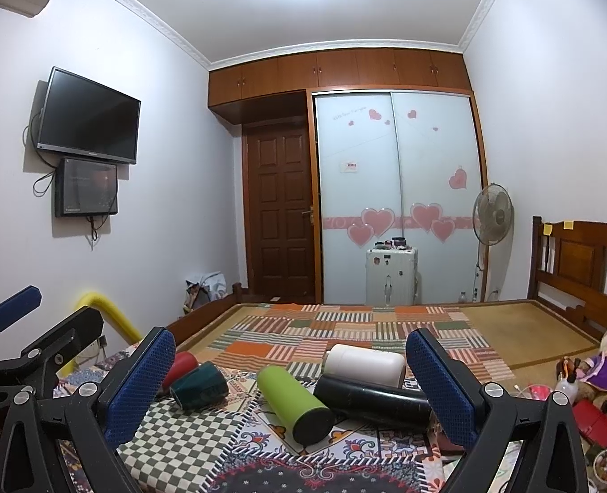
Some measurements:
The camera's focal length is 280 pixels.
**How far back from the lens is pixel 236,63?
Options: 2.28 metres | 1.04 metres**
2.28 metres

**Pixel 210,131 vs pixel 263,178, which is nearer the lens?
Options: pixel 210,131 | pixel 263,178**
pixel 210,131

**How far away does pixel 252,407 sit from the point where this was shot?
Options: 0.41 metres | 0.98 metres | 0.27 metres | 0.63 metres**
0.41 metres

**Judging by depth only, is pixel 127,99 nearer to the viewer than pixel 231,60?
Options: No | Yes**
Yes

**Tell me how far into the scene pixel 430,209 sits, measured from the camera.
Options: 3.07 metres | 2.16 metres**
2.16 metres

